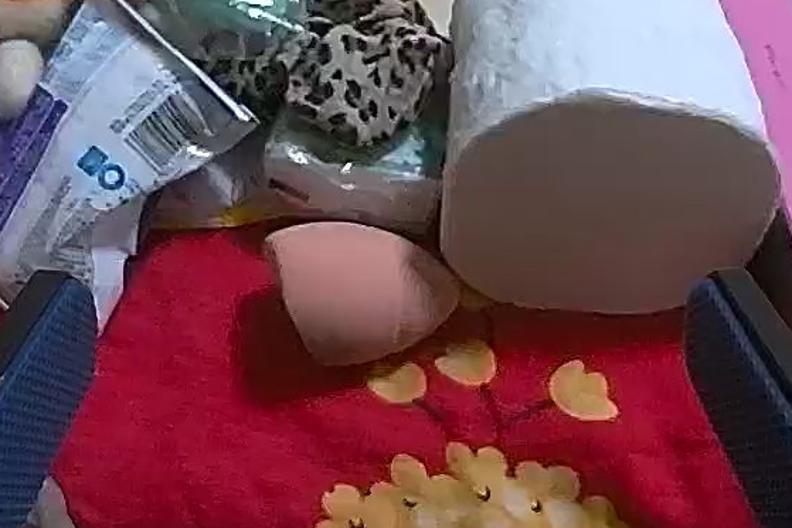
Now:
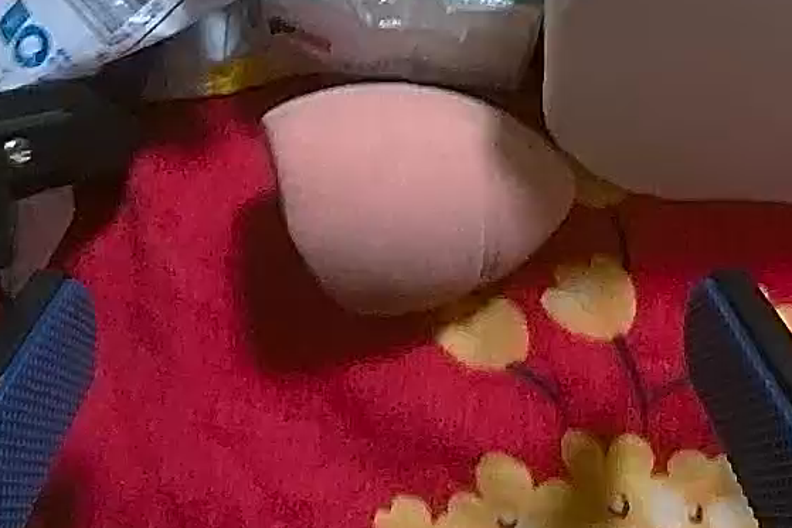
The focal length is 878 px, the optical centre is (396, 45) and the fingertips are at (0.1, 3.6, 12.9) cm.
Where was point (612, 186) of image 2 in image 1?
[484, 296]
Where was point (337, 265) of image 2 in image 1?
[314, 333]
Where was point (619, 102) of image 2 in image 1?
[487, 242]
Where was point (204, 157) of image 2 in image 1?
[220, 265]
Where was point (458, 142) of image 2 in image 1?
[388, 261]
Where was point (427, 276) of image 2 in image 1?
[366, 342]
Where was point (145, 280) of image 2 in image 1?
[173, 342]
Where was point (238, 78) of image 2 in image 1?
[242, 216]
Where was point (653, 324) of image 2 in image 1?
[507, 379]
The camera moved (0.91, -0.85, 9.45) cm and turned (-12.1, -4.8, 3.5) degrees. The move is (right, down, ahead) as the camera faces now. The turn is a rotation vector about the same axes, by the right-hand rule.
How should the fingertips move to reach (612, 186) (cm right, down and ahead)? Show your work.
In image 1: (484, 296)
Lens distortion: too large to triangulate
Estimated depth ≈ 16.1 cm
Right of the camera ≈ 4.1 cm
Down from the camera ≈ 2.7 cm
From the fingertips = (right, down, depth) − fingertips = (4.1, 2.7, 16.1) − (0.1, 3.6, 12.9) = (4.0, -0.9, 3.2) cm
Between the fingers? no
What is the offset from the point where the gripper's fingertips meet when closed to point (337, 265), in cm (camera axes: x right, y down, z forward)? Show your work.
In image 1: (314, 333)
Lens distortion: too large to triangulate
Estimated depth ≈ 13.1 cm
Right of the camera = (x − centre x) × depth ÷ focal length = (337 − 396) × 13.1 ÷ 878 = -0.9 cm
Down from the camera = (y − centre y) × depth ÷ focal length = (265 − 45) × 13.1 ÷ 878 = 3.3 cm
From the fingertips = (right, down, depth) − fingertips = (-0.9, 3.3, 13.1) − (0.1, 3.6, 12.9) = (-1.0, -0.3, 0.2) cm
Between the fingers? yes
